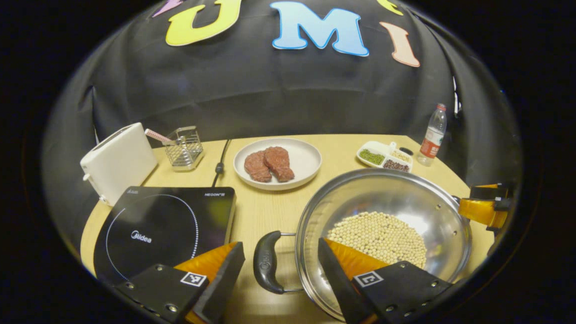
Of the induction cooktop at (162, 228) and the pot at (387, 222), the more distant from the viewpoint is the pot.
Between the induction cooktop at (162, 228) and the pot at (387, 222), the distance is 372 mm.
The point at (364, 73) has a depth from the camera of 492 mm.
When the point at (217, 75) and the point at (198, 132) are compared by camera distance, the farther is the point at (198, 132).
